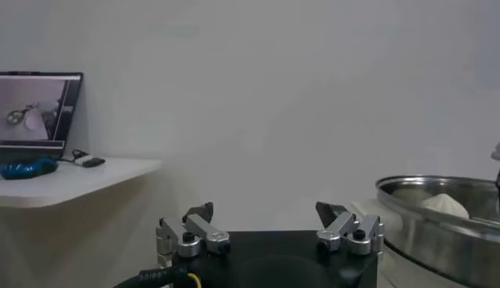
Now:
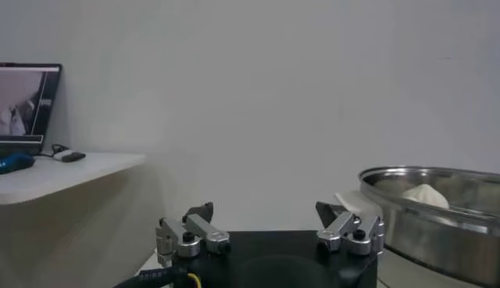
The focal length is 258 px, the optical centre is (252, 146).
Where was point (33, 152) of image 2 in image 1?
[55, 157]
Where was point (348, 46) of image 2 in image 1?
[363, 54]
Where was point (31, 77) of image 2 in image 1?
[55, 85]
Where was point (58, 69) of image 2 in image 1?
[80, 77]
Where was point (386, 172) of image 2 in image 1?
[403, 181]
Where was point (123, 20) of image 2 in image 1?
[142, 30]
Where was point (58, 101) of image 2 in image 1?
[79, 107]
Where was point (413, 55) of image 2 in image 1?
[429, 62]
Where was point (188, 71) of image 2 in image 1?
[204, 79]
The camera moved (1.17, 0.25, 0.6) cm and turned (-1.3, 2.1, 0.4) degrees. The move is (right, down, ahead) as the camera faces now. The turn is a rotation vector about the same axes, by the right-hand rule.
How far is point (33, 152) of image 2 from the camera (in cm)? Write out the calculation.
In image 1: (55, 157)
Lens distortion: small
Without the rotation = (55, 157) rotated by (1.3, -2.1, -0.4) degrees = (40, 153)
Disparity in x = 40 - 33 = 7 px, too small to triangulate
Depth by eye ≈ 61.3 cm
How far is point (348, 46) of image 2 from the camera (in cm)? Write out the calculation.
In image 1: (363, 54)
Lens distortion: small
Without the rotation = (363, 54) rotated by (1.3, -2.1, -0.4) degrees = (352, 48)
Disparity in x = 352 - 348 = 4 px, too small to triangulate
Depth by eye ≈ 61.4 cm
